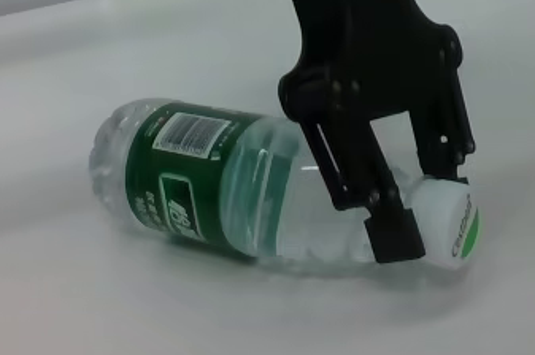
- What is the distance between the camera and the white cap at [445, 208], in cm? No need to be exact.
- 36 cm
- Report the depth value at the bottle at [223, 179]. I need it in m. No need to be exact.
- 0.39 m
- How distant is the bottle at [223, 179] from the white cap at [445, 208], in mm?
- 91 mm
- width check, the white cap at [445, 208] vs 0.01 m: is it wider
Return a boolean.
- True
